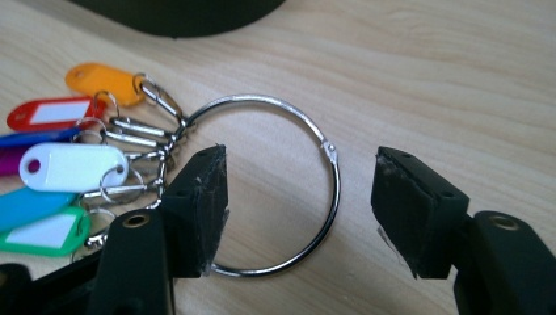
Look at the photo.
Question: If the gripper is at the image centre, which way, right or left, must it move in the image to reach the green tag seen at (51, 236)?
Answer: left

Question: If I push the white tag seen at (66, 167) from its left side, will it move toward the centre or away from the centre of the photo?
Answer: toward the centre

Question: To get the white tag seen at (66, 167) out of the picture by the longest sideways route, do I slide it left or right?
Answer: right

